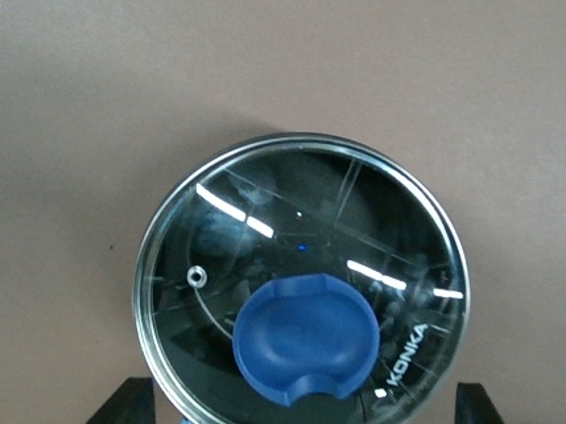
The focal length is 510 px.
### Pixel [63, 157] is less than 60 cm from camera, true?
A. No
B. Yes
B. Yes

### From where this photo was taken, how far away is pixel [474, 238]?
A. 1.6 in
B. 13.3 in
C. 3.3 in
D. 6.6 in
B. 13.3 in

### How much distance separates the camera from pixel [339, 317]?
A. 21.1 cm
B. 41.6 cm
A. 21.1 cm

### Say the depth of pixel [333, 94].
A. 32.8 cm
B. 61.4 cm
A. 32.8 cm

